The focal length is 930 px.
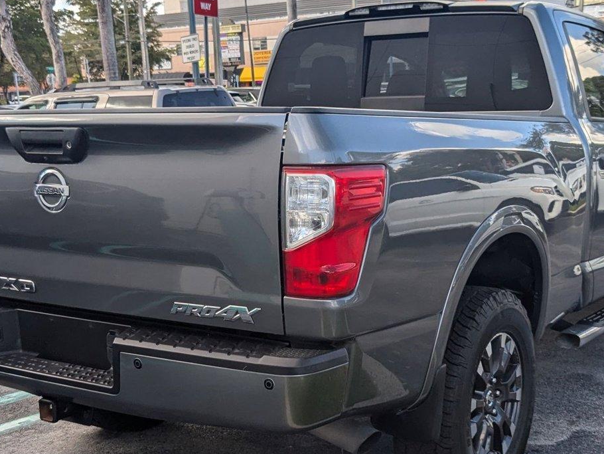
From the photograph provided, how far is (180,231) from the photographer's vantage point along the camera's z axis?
2.94 m

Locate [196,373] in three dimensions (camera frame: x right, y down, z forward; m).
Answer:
(-0.32, 0.44, 2.83)

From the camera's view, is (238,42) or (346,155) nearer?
(346,155)

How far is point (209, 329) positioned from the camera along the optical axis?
3.00 metres

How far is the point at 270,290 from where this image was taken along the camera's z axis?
110 inches

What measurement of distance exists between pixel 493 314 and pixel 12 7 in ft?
177

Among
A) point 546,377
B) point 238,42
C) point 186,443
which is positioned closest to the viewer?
point 186,443

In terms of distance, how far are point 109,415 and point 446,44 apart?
2461 millimetres

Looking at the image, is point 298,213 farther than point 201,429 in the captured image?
No

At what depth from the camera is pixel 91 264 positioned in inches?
125

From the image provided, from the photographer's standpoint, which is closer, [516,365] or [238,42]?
[516,365]

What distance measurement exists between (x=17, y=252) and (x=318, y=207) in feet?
4.09

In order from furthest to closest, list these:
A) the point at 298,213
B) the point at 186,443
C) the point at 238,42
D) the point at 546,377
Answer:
the point at 238,42 → the point at 546,377 → the point at 186,443 → the point at 298,213

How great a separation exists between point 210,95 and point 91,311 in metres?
12.6

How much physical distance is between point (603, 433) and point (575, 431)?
0.42 feet

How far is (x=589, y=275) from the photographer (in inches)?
180

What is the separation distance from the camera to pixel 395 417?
3243mm

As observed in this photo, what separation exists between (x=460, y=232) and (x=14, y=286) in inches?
63.4

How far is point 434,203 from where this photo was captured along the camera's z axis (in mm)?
3119

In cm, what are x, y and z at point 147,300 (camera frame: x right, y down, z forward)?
(-50, 24, 304)

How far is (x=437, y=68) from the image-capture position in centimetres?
482

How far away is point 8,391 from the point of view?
212 inches

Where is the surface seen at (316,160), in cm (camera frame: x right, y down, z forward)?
(4, -19, 270)
